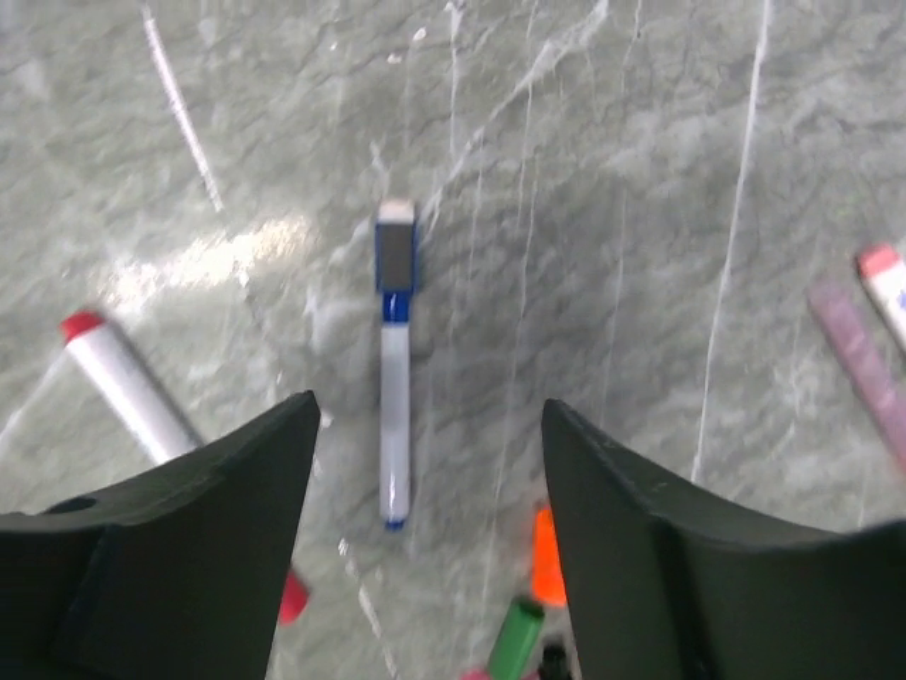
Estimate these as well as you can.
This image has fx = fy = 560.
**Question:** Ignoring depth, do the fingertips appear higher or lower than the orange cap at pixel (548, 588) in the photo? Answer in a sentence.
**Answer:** The fingertips are higher in the photo.

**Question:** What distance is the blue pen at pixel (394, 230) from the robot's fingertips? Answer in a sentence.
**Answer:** It measures 5.9 centimetres.

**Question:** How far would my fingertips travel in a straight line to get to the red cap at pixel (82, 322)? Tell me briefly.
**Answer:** My estimate: 11.3 centimetres.

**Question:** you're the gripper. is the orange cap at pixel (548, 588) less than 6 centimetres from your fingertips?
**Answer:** no

